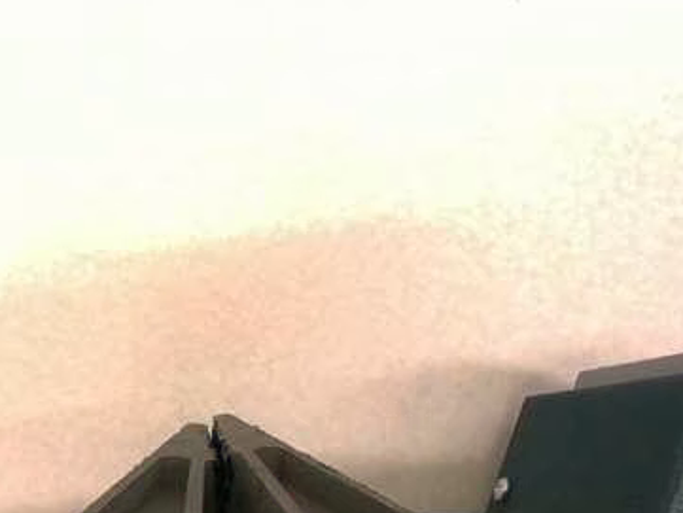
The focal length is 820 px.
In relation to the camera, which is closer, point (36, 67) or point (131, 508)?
point (131, 508)

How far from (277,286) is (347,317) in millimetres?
20

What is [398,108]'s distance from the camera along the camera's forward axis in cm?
23.8

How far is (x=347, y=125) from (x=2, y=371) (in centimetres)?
11.5

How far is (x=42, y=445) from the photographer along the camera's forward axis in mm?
199

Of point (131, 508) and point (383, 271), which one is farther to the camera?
point (383, 271)

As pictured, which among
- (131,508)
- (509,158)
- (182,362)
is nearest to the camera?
(131,508)

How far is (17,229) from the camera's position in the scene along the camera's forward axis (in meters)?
0.21

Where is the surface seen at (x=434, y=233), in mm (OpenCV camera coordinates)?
(23, -6, 232)

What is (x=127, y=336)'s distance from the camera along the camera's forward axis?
209 millimetres

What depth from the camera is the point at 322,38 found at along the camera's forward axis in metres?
0.24

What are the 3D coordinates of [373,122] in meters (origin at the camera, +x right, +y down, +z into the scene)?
(0.007, -0.037, 0.236)

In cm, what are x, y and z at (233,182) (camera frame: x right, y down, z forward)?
(-3.0, -2.0, 22.4)

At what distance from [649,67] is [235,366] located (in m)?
0.14

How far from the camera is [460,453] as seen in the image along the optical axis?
22.0 cm

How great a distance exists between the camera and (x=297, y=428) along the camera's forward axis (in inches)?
8.39

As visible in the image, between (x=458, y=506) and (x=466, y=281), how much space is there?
0.06m

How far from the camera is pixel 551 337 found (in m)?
0.23

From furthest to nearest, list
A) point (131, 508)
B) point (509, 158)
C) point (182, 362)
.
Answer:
point (509, 158), point (182, 362), point (131, 508)

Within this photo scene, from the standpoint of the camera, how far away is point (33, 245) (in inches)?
8.26

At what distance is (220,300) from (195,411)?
0.099ft

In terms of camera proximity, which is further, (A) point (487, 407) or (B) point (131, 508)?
(A) point (487, 407)

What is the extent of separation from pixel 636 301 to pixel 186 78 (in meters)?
0.14
